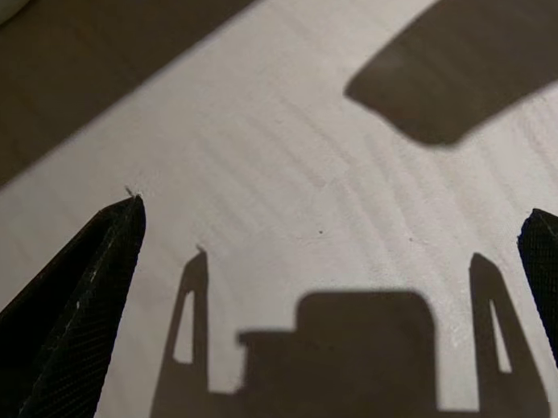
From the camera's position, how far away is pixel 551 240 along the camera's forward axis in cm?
10.5

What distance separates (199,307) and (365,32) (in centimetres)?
12.0

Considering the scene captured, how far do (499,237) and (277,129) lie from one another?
0.09m

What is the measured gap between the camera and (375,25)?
0.20 m

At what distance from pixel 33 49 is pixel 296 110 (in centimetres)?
11.5

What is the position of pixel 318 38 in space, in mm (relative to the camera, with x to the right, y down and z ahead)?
(15, -65, 202)

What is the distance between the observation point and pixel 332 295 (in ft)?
0.60

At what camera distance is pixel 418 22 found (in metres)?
0.20

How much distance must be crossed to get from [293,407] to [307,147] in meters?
0.09

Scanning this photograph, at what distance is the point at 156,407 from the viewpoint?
0.18 m

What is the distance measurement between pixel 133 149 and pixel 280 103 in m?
0.06

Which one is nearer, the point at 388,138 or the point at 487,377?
the point at 487,377

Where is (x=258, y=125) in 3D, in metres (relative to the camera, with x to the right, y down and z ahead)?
(-0.007, -0.031, 0.199)

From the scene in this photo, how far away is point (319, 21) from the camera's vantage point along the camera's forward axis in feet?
0.67

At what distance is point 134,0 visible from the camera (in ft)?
0.72

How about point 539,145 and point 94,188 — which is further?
point 94,188

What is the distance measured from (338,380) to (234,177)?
82 mm

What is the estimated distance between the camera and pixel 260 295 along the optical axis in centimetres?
18.6

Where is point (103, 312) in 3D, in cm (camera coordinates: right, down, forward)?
(-3.3, 1.9, 9.7)

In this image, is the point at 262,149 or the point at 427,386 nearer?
the point at 427,386

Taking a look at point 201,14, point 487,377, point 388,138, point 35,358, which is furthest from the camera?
point 201,14

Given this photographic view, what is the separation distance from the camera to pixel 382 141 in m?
0.19

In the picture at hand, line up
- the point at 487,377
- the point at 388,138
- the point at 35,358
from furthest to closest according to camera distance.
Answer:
the point at 388,138, the point at 487,377, the point at 35,358
